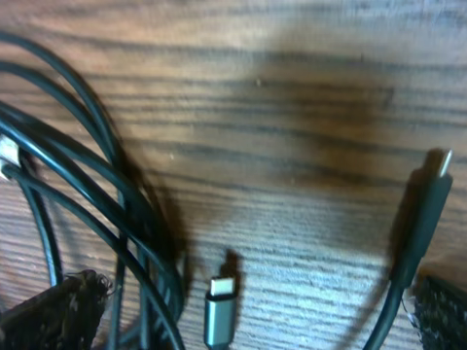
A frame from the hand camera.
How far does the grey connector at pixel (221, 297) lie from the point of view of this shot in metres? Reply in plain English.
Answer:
0.113 metres.
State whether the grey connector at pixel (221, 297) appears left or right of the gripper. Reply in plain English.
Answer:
My answer: left.
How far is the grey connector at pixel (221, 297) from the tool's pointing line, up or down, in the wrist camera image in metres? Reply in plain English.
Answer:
Looks like 0.016 metres down.
